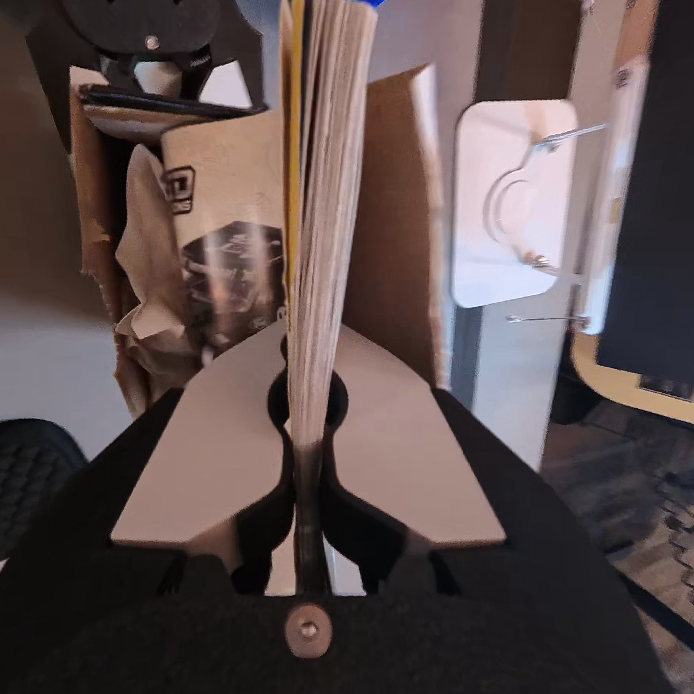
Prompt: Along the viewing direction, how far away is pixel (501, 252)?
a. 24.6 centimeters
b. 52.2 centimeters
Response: b.

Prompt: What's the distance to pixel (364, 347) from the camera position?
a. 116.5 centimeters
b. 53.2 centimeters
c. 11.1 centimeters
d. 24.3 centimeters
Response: c.

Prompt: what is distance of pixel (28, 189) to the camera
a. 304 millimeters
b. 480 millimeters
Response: a.

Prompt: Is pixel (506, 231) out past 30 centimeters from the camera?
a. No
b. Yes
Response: b.

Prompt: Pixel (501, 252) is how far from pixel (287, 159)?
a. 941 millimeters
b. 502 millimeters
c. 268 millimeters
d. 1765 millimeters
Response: b.

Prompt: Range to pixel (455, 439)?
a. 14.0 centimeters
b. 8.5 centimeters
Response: b.

